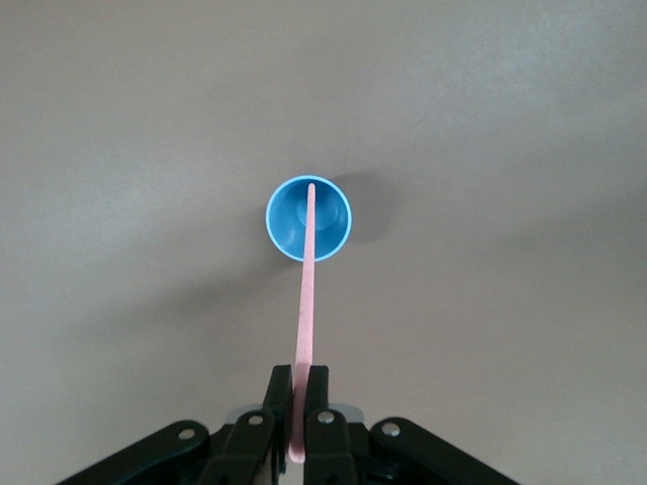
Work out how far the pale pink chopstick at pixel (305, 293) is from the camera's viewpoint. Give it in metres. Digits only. 0.198
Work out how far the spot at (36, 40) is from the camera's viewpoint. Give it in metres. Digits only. 0.446
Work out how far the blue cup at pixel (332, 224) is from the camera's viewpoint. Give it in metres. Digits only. 0.430
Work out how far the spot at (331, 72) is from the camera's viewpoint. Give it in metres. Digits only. 0.431
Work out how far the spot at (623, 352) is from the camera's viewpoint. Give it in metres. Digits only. 0.468
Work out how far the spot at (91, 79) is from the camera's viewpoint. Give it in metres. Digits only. 0.450
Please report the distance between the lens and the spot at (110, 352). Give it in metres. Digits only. 0.514
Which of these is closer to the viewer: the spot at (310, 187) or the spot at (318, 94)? spot at (310, 187)
